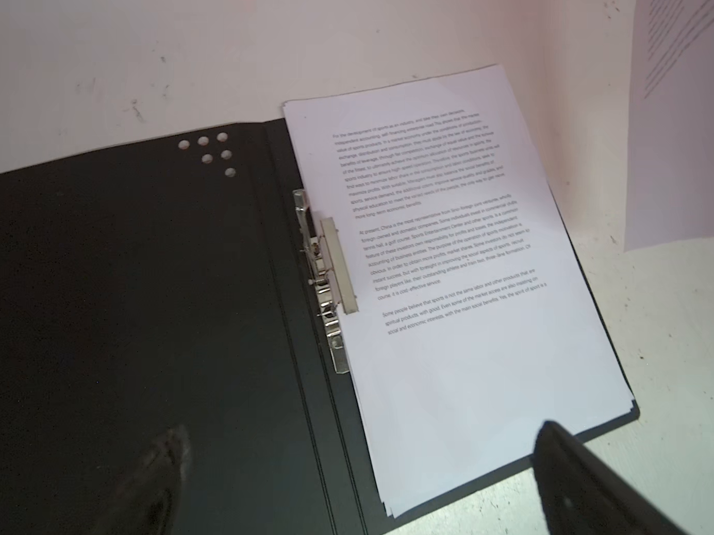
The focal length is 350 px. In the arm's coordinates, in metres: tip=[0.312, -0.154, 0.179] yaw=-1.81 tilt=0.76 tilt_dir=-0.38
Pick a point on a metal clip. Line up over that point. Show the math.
Metal clip: at (319, 282)
Spot straight below the gripper: (325, 392)
Offset right in the picture ~ -0.006 m
Offset up in the picture ~ 0.076 m
Picture right, in the arm's axes = (cos(yaw), sin(yaw)) = (cos(-1.81), sin(-1.81)) = (-0.237, -0.972)
Picture up, in the arm's axes = (-sin(yaw), cos(yaw)) = (0.972, -0.237)
Move = offset right * picture right + offset up * picture up = -0.006 * (-0.237, -0.972) + 0.076 * (0.972, -0.237) = (0.075, -0.012) m
New position = tip + move = (0.312, -0.154) + (0.075, -0.012) = (0.387, -0.166) m
Distance to move = sqrt(0.075**2 + (-0.012)**2) = 0.076 m
Already lined up (within 0.02 m)? 0.076 >= 0.02, so no
